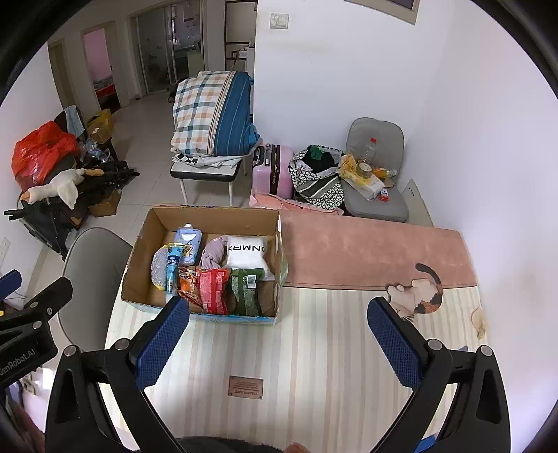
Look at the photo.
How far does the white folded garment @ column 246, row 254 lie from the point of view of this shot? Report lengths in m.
It's 0.487 meters away.
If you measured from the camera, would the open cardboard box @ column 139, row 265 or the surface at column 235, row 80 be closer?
It looks like the open cardboard box @ column 139, row 265 is nearer.
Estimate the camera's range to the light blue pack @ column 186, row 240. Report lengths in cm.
Somewhere near 52.9 centimeters.
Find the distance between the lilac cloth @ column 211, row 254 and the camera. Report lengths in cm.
Depth: 50.5 centimeters.
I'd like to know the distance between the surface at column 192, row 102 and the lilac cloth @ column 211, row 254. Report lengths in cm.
I get 102.6 centimeters.
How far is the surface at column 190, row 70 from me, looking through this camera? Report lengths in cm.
Approximately 287.5 centimeters.
